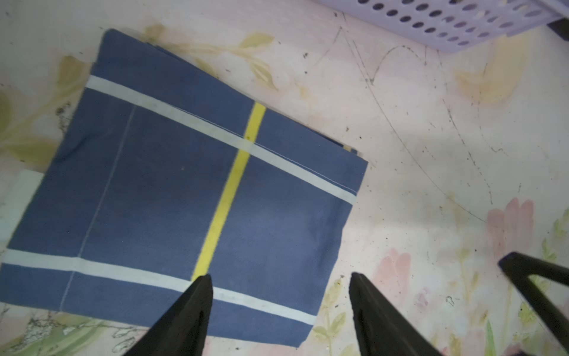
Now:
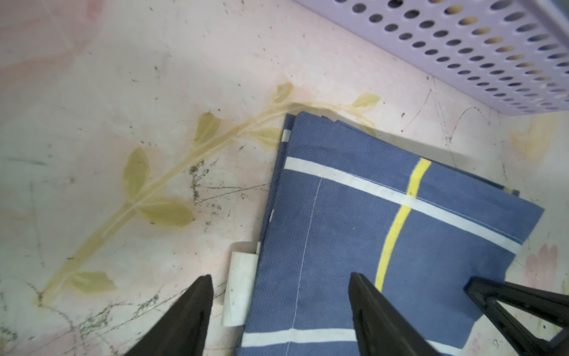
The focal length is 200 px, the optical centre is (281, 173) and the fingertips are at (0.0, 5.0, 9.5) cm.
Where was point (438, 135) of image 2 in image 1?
[354, 77]
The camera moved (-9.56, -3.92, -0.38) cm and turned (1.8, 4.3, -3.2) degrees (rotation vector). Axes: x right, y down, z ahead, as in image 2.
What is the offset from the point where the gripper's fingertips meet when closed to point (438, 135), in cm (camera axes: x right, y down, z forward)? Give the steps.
Same point in image 1: (354, 77)
Lens distortion: small
With the camera's turn undone = (354, 77) rotated by (-1.8, -4.3, 3.2) degrees = (341, 90)
Shift in x = 341 − 438 = -97 px
Pixels from centre = 341 − 281 = 60 px
Depth = (focal length × move right − pixels from centre × move ahead) / shift = (200 × (-9.56) − 60 × (-0.38)) / (-97) = (-1912 − (-22.8)) / (-97) = -1889.2 / (-97) = 19.5 cm
Right of the camera ≈ 15.3 cm
Down from the camera ≈ -3.5 cm
From the fingertips = (right, down, depth) − fingertips = (15.3, -3.5, 19.5) − (0.0, 5.0, 9.5) = (15.3, -8.5, 10.0) cm
Between the fingers? no
